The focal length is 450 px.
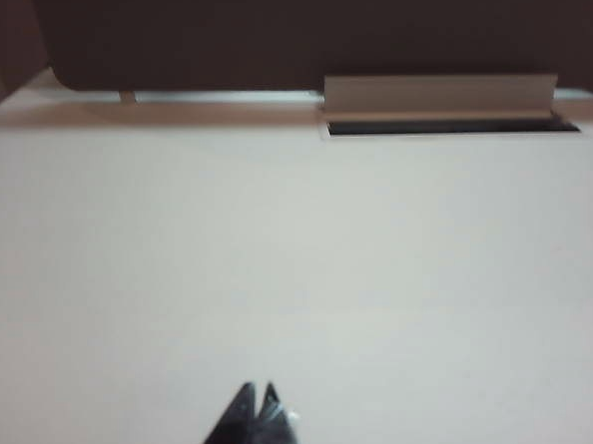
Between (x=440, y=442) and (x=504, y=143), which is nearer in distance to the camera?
(x=440, y=442)

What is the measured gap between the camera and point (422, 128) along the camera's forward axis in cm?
68.2

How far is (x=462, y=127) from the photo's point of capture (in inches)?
27.01

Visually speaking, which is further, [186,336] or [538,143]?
[538,143]

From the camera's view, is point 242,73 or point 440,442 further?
point 242,73

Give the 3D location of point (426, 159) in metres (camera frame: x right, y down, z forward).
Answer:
(0.171, -0.083, 0.593)

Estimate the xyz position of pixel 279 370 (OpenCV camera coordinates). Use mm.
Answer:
(-12, 104, 317)

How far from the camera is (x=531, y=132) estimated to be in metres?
0.67

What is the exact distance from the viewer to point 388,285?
0.39m

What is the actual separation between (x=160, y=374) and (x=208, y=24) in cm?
54.9

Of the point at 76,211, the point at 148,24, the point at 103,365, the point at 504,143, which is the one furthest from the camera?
the point at 148,24

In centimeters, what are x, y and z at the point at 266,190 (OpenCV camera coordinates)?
(-3.5, -3.7, 52.7)

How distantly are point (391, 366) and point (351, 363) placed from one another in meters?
0.03

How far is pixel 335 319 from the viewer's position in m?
0.36

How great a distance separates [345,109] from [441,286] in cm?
42.0

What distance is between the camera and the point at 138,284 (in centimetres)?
39.2

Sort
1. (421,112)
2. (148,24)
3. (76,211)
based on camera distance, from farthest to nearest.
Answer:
(421,112) > (148,24) > (76,211)

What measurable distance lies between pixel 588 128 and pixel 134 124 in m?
0.69

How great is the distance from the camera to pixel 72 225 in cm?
46.5

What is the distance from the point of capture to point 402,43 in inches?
27.89

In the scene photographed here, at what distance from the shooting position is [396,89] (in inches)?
28.21

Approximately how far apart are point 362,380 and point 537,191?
0.35 m

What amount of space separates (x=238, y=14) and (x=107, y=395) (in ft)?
1.86
